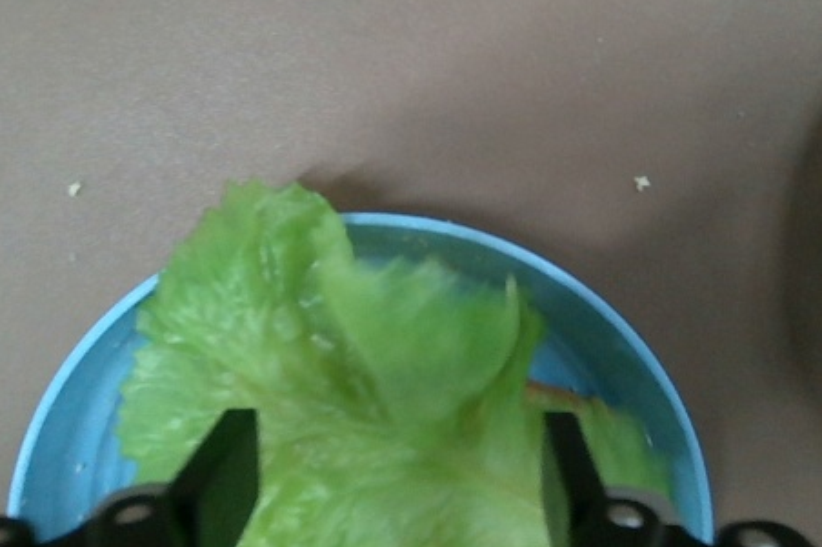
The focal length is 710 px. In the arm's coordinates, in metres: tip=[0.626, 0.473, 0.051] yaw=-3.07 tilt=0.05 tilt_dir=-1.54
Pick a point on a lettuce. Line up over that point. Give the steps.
Lettuce: pixel (359, 406)
Going straight down, the gripper lands at: (407, 428)
Offset right in the picture ≈ -0.012 m
Offset up in the picture ≈ 0.006 m
Picture right, in the arm's axes = (cos(yaw), sin(yaw)) = (cos(-3.07), sin(-3.07)) = (-0.997, -0.072)
Picture up, in the arm's axes = (-sin(yaw), cos(yaw)) = (0.072, -0.997)
Move = offset right × picture right + offset up × picture up = -0.012 × (-0.997, -0.072) + 0.006 × (0.072, -0.997) = (0.012, -0.005) m
Target = tip + move = (0.626, 0.473) + (0.012, -0.005) = (0.638, 0.468) m
Length of the move = √(0.012² + (-0.005)²) = 0.013 m
Already lined up (within 0.02 m)? 0.013 < 0.02, so yes
